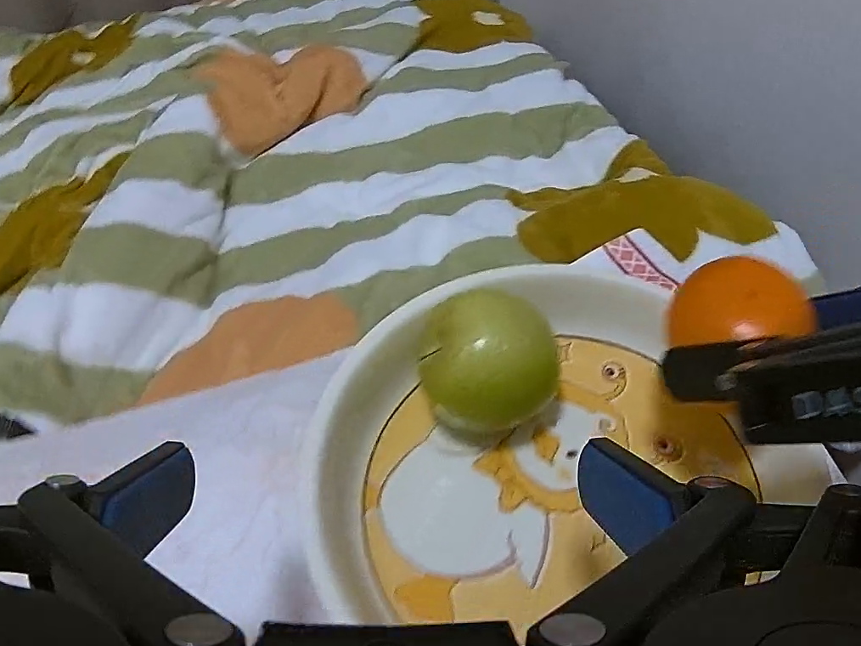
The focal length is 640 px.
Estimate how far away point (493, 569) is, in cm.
21.1
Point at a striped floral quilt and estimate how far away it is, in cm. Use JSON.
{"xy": [301, 187], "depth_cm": 67.9}
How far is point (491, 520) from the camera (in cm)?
22.4
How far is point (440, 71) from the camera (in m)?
0.807
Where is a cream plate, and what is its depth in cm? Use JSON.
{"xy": [351, 392], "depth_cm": 23.4}
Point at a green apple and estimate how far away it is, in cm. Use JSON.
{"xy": [489, 362], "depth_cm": 22.3}
